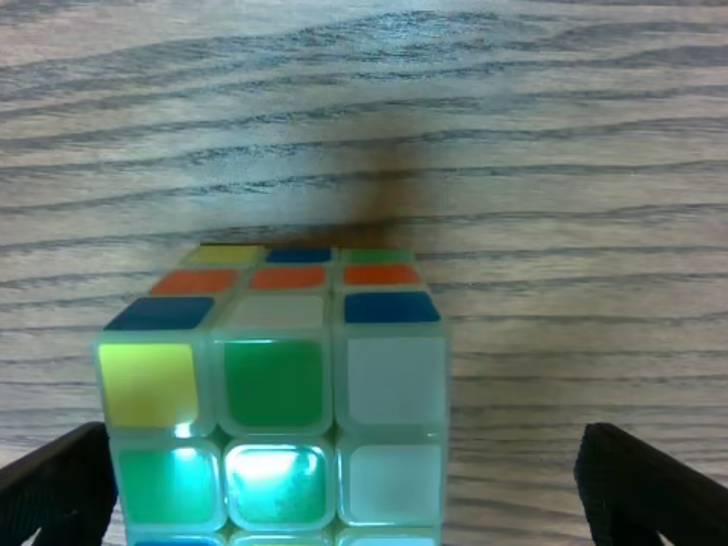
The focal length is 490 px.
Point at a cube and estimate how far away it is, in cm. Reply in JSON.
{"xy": [279, 469], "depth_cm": 8.2}
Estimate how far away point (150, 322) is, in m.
0.081
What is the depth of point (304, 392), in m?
0.079
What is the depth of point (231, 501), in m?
0.084
